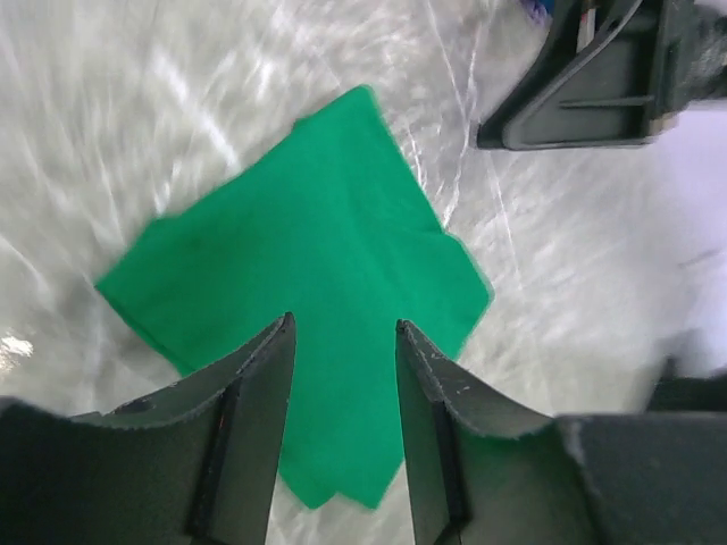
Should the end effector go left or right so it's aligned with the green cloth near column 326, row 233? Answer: left
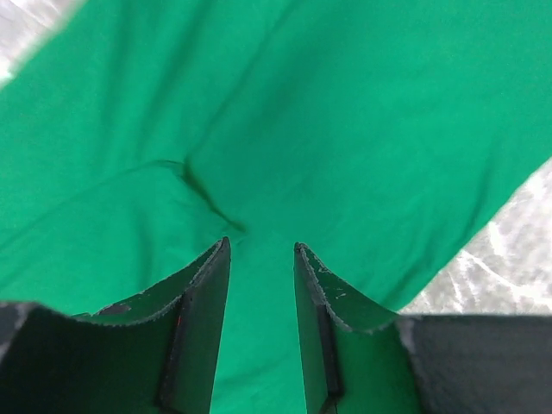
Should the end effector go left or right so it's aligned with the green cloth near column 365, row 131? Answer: right
